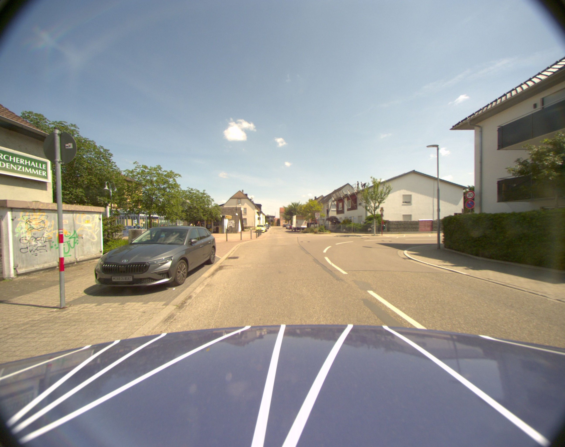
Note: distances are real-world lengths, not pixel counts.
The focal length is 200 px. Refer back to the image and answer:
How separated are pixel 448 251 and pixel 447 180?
2340cm

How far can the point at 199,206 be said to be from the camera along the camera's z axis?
23212 mm

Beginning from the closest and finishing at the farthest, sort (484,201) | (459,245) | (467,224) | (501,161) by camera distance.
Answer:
(467,224)
(459,245)
(501,161)
(484,201)

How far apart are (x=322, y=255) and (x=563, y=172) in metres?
8.51

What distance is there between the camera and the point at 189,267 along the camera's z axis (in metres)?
5.57

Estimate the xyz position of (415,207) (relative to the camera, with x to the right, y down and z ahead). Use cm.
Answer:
(1895, -268, 2849)

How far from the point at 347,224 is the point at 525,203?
18383mm

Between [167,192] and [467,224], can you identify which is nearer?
[467,224]

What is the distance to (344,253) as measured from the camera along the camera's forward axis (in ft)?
35.2

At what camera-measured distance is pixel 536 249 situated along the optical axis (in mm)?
6507

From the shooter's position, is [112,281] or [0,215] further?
[0,215]

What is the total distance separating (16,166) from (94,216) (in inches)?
110

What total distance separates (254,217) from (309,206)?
3068cm

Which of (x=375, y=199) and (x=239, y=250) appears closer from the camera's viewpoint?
(x=239, y=250)

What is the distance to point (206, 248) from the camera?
272 inches

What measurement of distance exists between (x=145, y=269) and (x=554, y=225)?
11337 millimetres

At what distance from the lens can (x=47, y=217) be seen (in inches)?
244

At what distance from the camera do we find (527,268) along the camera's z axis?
6.73m

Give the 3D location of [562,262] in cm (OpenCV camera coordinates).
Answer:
(824, 107, 586)

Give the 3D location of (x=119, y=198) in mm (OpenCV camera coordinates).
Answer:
(-14853, -2495, 17998)

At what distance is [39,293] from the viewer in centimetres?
478

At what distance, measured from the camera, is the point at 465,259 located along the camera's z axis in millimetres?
8919

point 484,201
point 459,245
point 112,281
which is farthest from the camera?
point 484,201
